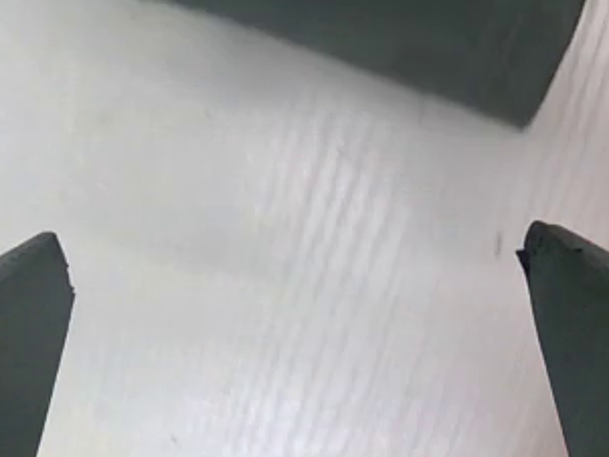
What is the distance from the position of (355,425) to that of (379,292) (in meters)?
0.047

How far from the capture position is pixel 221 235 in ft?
0.771

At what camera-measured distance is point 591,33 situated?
196 mm

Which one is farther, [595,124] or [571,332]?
[595,124]

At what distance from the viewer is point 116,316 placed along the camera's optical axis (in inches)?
9.89

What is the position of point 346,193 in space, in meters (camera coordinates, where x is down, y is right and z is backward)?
(-0.010, 0.012, -0.224)

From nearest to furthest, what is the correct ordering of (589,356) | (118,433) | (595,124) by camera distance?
(589,356) < (595,124) < (118,433)

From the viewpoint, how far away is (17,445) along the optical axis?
4.95 inches

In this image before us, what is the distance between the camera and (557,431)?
0.245 m

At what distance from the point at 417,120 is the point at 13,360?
126mm

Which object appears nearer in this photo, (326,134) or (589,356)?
(589,356)

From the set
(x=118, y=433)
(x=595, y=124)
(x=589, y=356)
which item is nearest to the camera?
(x=589, y=356)

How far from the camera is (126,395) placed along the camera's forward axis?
262mm

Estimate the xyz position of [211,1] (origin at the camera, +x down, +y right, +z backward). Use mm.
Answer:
(-60, -25, -206)

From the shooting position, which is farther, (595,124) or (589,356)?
(595,124)

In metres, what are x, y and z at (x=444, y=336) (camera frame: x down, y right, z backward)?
(0.032, 0.041, -0.238)

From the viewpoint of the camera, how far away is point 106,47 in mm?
217

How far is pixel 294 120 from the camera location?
21.7cm

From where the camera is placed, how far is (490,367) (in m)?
0.240

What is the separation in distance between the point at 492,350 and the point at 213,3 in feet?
0.418

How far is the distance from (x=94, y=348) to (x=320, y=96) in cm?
11.1

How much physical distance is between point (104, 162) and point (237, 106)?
0.146 feet
